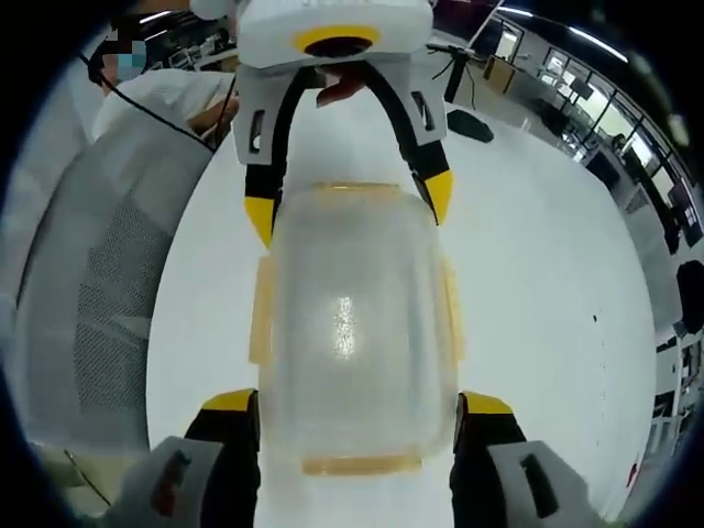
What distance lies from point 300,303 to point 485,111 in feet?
11.012

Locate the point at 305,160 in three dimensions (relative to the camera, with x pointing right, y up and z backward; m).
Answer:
(-0.063, 0.157, -0.268)

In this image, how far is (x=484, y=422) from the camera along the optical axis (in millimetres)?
68

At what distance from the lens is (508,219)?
0.826 ft

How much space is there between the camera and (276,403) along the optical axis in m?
0.141

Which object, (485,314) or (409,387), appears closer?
(409,387)

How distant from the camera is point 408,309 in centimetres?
17.0

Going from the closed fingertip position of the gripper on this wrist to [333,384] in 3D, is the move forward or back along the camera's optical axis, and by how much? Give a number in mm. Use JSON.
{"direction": "forward", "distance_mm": 20}

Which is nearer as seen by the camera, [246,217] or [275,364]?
[275,364]

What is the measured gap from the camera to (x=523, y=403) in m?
0.167

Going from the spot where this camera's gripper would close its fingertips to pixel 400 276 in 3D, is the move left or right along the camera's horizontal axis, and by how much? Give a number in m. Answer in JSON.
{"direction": "right", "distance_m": 0.026}

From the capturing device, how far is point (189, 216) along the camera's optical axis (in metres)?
0.229

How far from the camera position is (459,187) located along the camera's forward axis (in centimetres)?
26.4

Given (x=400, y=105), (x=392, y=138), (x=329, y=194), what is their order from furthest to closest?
(x=392, y=138), (x=329, y=194), (x=400, y=105)

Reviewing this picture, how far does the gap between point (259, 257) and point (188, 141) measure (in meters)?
0.263

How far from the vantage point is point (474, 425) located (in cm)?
6.9

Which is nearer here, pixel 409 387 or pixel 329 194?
pixel 409 387

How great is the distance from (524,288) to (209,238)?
0.360 metres

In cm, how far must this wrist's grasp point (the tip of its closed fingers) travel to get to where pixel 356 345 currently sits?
3.5

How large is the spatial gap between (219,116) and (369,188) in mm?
574

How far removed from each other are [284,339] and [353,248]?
0.090m

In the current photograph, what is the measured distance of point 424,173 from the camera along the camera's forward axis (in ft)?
0.427

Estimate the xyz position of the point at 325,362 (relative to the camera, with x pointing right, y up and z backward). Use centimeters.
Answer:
(-2.0, -5.7, -15.4)

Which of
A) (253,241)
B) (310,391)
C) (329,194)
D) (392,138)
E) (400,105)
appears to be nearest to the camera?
(400,105)

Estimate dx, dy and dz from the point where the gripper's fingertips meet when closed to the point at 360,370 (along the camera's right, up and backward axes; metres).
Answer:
(-0.007, -0.006, -0.025)

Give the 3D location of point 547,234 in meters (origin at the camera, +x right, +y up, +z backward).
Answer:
(0.288, 0.069, -0.250)

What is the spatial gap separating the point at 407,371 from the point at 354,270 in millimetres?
86
